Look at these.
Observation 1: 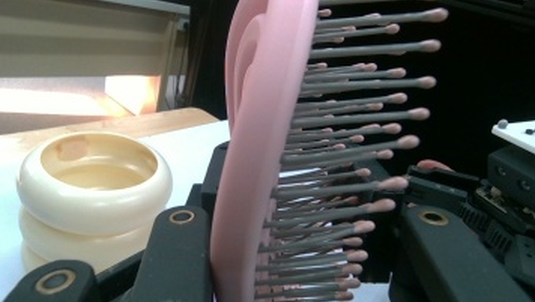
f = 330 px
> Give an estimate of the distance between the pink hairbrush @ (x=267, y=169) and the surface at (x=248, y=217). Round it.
1 cm.
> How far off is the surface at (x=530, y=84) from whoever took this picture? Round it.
93 cm.
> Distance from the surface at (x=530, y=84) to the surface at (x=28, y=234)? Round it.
116 cm.
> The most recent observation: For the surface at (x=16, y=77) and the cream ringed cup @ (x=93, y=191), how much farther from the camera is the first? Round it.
108 cm.
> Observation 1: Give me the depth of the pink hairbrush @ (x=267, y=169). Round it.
6 cm.
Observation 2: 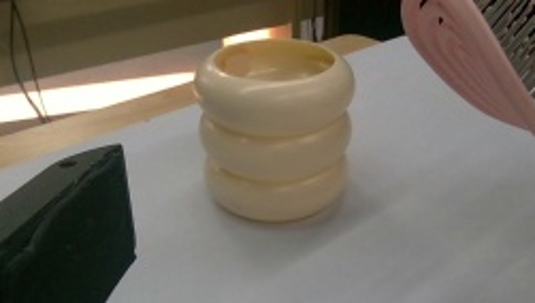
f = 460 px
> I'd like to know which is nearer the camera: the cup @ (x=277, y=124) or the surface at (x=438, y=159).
The cup @ (x=277, y=124).
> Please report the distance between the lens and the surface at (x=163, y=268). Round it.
28 cm.
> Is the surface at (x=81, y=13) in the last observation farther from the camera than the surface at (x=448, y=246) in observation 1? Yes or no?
Yes.
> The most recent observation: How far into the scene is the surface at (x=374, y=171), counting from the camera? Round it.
36 cm.
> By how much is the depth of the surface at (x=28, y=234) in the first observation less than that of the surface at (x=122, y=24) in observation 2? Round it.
134 cm.
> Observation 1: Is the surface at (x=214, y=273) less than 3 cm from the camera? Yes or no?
No.
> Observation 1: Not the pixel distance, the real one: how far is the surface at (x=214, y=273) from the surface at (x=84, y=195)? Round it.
17 cm.
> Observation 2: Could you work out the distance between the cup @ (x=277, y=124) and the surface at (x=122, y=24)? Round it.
143 cm.
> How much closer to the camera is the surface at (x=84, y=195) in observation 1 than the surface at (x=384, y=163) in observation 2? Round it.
17 cm.
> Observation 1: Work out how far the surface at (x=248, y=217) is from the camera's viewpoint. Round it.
6 cm.
